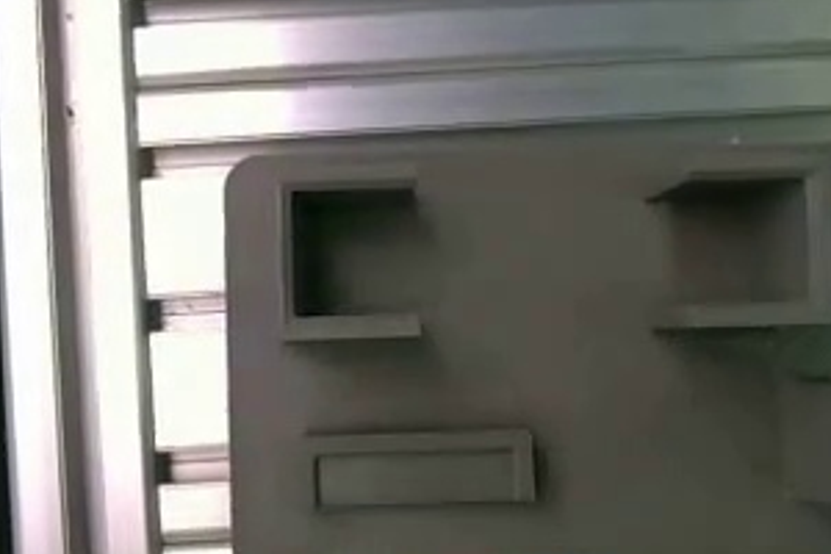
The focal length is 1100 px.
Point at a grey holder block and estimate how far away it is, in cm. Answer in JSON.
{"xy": [749, 217], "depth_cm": 28.1}
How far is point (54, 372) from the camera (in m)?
0.28
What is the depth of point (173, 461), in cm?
28.8
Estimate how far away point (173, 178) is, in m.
0.29
